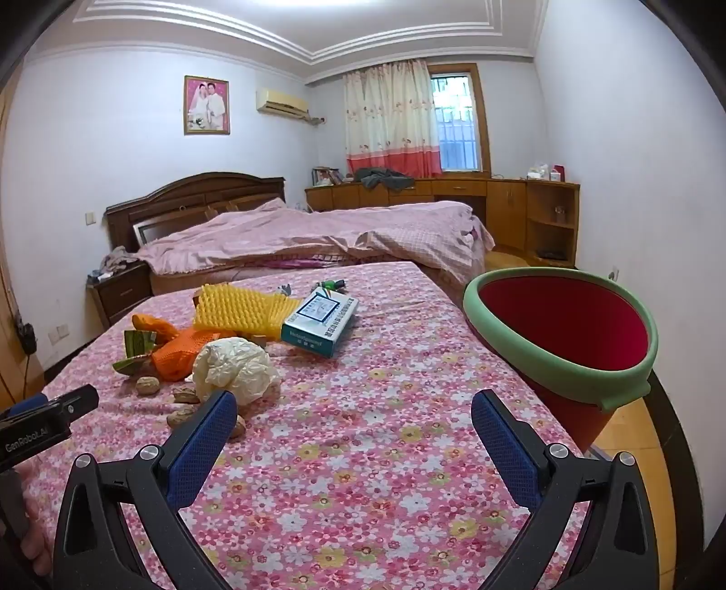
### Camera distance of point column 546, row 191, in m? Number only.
1.946

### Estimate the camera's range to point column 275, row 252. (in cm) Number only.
103.2

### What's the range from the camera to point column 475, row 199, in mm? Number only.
2726

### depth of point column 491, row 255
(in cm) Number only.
258.2

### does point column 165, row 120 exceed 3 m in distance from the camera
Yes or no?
No

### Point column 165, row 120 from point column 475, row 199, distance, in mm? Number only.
3172

